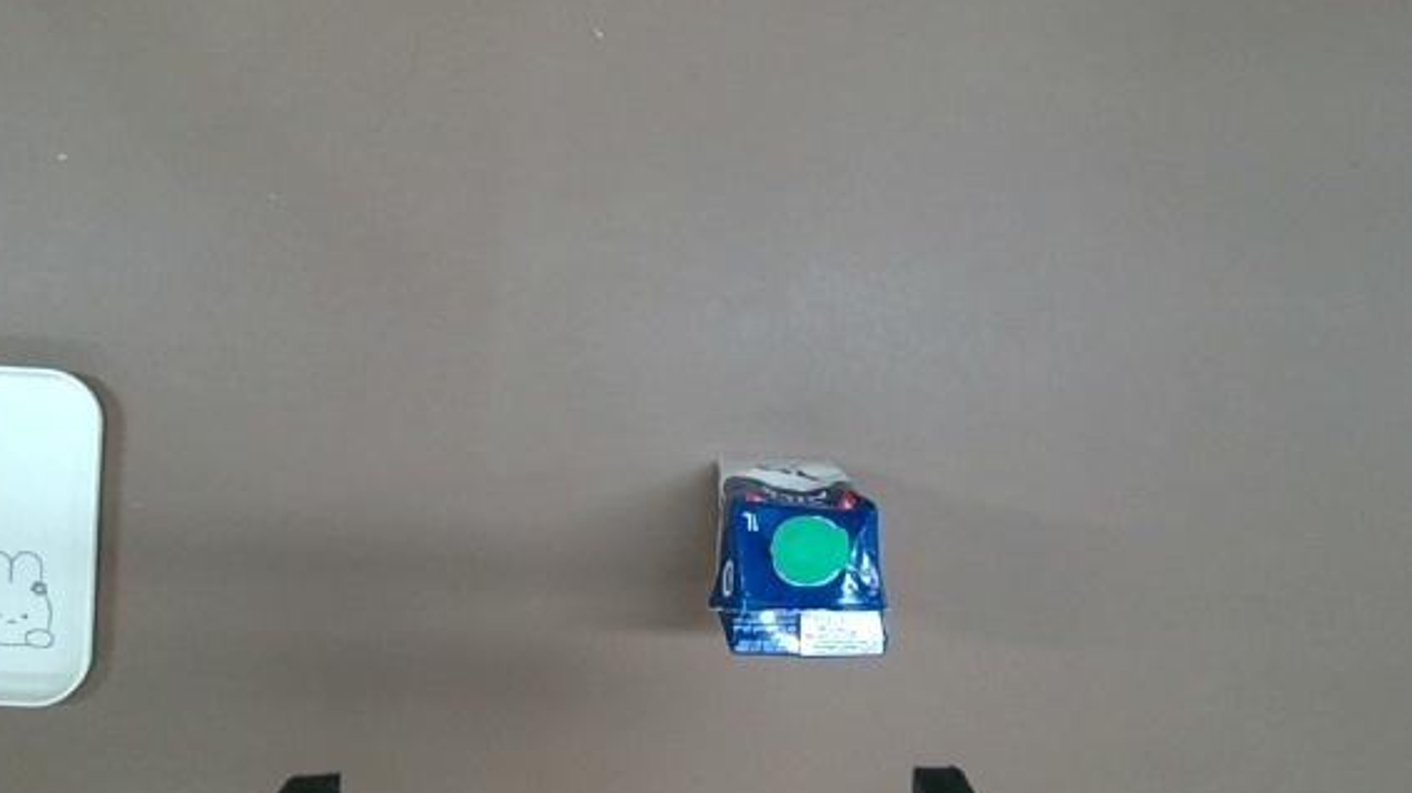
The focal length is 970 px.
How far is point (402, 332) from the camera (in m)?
0.634
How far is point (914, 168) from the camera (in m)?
0.638
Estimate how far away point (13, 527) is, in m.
0.625
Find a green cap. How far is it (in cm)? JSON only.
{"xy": [812, 549], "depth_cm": 43.8}
